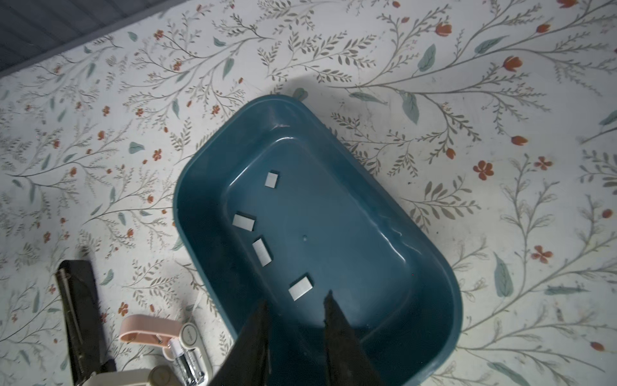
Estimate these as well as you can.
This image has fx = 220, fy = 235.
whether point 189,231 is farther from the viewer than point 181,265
No.
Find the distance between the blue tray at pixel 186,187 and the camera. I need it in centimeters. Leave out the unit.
22.3
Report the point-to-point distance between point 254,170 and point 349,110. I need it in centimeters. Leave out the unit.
12.9
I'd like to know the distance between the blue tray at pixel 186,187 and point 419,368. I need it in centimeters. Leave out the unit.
23.7
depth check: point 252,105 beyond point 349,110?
No.
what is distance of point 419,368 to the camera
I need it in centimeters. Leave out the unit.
14.0
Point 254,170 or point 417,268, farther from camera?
point 254,170
